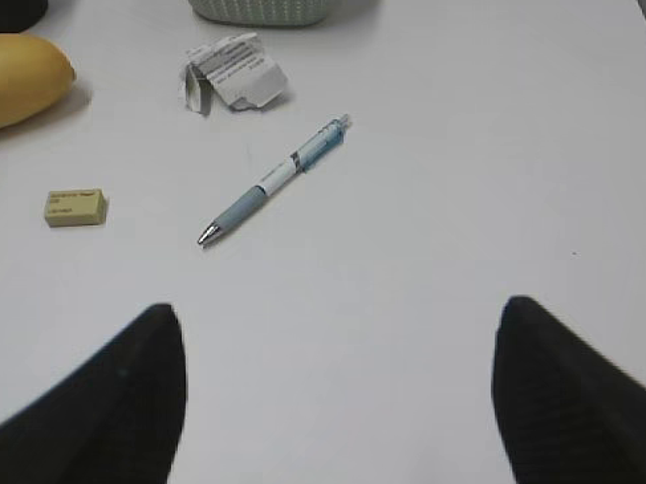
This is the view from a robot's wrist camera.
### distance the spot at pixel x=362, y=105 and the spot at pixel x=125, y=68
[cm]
18.5 centimetres.

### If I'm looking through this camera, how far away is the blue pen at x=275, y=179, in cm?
42.4 centimetres.

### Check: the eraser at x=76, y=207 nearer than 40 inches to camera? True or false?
True.

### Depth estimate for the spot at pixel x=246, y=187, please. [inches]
17.0 inches.

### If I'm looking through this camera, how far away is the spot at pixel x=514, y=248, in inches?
15.8 inches.

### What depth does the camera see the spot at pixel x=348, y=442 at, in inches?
13.1 inches.

